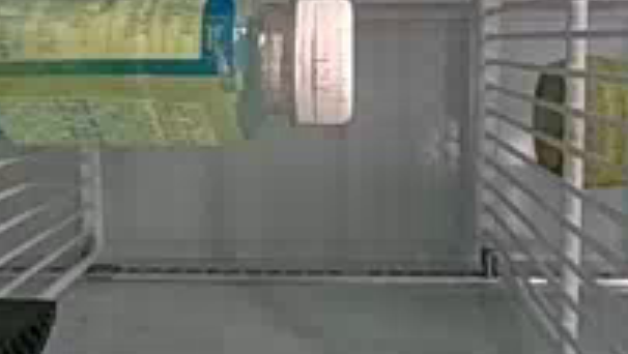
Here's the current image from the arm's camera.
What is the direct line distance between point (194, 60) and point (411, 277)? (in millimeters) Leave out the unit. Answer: 313
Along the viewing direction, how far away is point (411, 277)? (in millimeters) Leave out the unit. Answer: 467
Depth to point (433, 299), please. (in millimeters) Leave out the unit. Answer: 440
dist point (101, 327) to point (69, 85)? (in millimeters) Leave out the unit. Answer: 238
